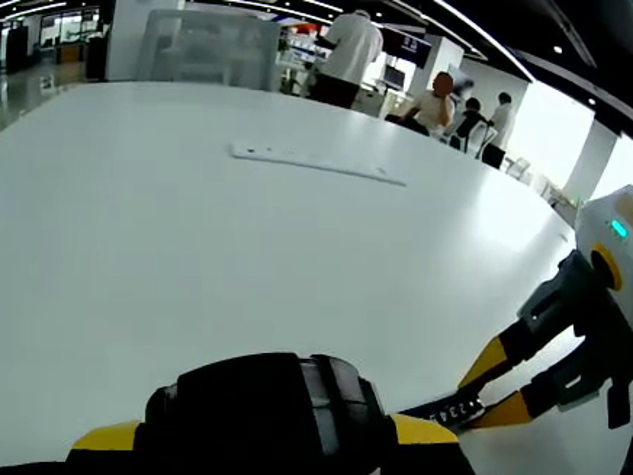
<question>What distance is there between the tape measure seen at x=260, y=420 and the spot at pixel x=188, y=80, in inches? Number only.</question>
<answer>42.0</answer>
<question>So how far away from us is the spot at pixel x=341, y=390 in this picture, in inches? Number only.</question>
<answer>3.2</answer>
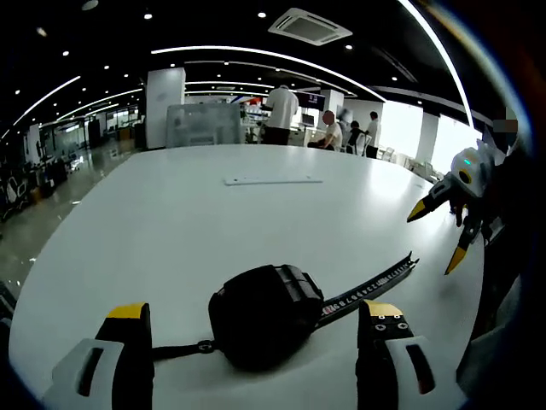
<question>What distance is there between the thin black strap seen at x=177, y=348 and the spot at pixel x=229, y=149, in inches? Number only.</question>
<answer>32.4</answer>
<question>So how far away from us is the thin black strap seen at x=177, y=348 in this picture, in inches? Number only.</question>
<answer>4.6</answer>
